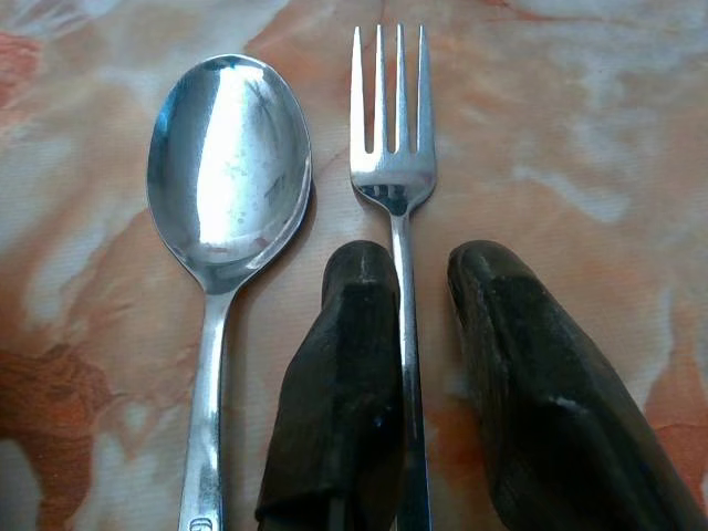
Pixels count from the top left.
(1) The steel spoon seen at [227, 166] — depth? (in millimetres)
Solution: The depth is 109 mm.
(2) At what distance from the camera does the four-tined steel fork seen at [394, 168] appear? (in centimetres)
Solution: Maybe 12.0 cm.
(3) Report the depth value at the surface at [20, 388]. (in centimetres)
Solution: It's about 10.0 cm away.
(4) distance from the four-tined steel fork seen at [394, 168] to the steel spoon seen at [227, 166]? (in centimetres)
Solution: My estimate is 4.3 cm.
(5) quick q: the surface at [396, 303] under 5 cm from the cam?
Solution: no
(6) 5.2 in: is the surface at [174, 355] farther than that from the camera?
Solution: no
